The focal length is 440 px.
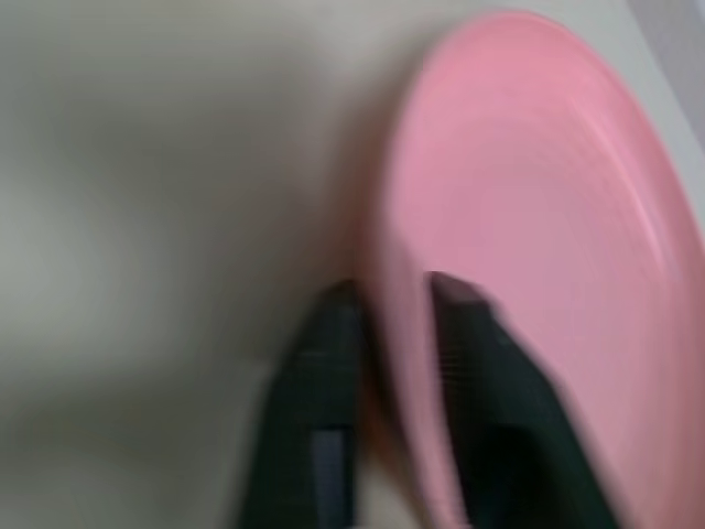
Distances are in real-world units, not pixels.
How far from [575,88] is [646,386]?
0.423 feet

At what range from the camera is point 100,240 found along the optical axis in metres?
0.078

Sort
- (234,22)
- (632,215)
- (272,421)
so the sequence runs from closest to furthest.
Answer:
(272,421) < (234,22) < (632,215)

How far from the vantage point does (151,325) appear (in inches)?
3.15

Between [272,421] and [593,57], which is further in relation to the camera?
[593,57]

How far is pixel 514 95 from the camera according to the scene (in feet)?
0.527

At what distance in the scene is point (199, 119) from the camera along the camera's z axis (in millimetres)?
95

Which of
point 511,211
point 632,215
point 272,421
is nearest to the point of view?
point 272,421

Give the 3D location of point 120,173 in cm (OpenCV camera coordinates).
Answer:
(-4.3, -1.7, 8.3)

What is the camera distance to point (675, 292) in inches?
8.11

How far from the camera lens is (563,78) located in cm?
18.0

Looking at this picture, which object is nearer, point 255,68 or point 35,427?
point 35,427

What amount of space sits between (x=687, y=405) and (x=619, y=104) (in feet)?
0.460

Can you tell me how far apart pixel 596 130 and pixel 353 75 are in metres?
0.129

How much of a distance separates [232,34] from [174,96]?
25mm

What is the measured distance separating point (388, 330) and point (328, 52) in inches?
3.19

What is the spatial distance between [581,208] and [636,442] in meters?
0.094

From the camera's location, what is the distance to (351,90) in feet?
0.396

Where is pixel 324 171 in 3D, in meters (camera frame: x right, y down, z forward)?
(-0.006, -0.023, 0.109)

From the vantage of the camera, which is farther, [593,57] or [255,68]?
[593,57]

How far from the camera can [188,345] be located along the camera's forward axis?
0.269 ft

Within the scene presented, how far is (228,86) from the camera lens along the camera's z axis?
10.0 centimetres

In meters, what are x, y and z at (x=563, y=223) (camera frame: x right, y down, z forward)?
(0.085, -0.016, 0.171)
